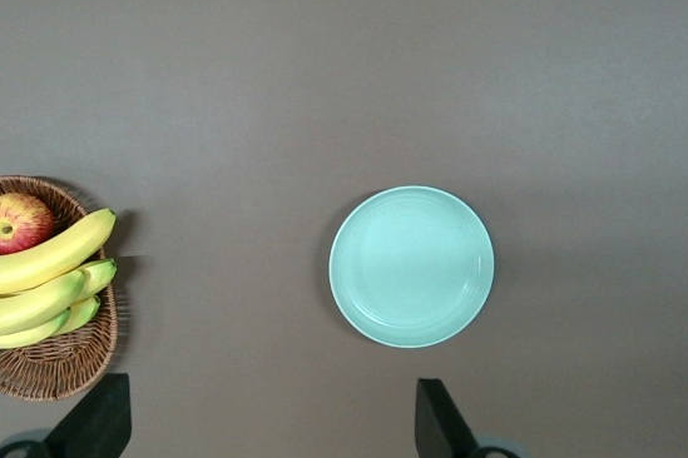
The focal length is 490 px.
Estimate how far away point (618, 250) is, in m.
0.60
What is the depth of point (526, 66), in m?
0.58
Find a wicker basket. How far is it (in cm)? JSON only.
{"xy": [39, 372], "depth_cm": 61.3}
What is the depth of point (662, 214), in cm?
59.9
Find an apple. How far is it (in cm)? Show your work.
Position in the image: (13, 222)
Edge pixels: (4, 194), (24, 249)
Size in the image = √((24 − 4)² + (249 − 194)²) = 59 px
Physical size ≈ 6.5 cm
Depth = focal length × physical size ÷ size in the image = 490 × 6.5 ÷ 59 = 54.0 cm
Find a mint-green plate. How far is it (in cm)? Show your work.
Position in the image: (411, 265)
Edge pixels: (328, 267), (494, 267)
Size in the image = 494 − 328 = 166 px
Physical size ≈ 20.0 cm
Depth = focal length × physical size ÷ size in the image = 490 × 20.0 ÷ 166 = 59.0 cm
